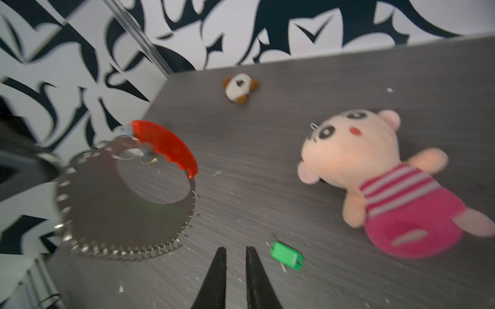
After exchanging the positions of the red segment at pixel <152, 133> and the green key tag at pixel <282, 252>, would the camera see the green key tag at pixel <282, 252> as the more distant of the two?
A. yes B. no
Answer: B.
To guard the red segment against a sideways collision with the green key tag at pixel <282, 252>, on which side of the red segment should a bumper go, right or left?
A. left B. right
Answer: B.
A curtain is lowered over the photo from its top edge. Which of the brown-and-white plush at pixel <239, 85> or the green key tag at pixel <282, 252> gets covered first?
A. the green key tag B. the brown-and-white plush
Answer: B.
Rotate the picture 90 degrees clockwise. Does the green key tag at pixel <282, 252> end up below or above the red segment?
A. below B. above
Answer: A.
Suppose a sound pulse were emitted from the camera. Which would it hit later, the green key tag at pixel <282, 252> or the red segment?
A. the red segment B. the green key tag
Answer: B.
